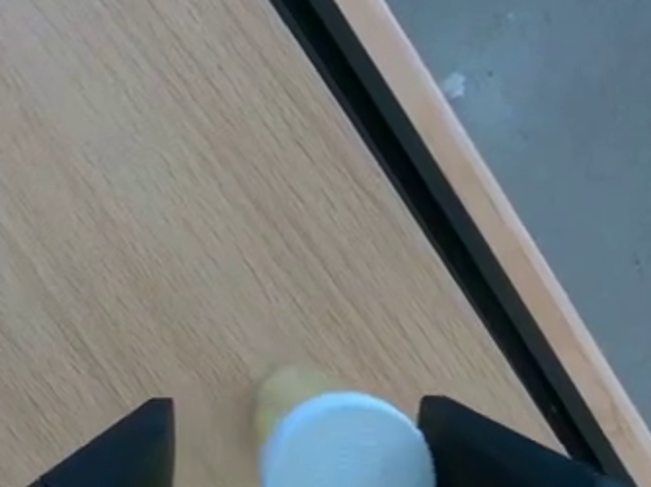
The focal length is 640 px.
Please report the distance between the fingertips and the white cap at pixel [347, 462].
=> 14 millimetres
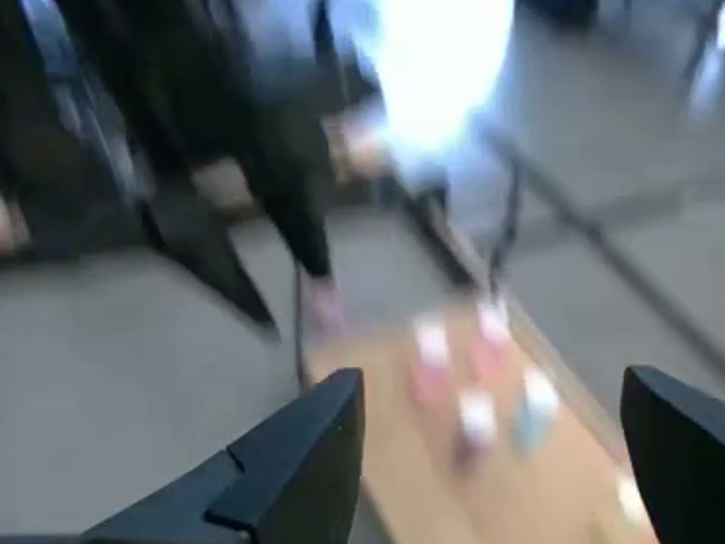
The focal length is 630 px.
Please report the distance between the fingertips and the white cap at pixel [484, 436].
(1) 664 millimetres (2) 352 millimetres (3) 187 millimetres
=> (2)
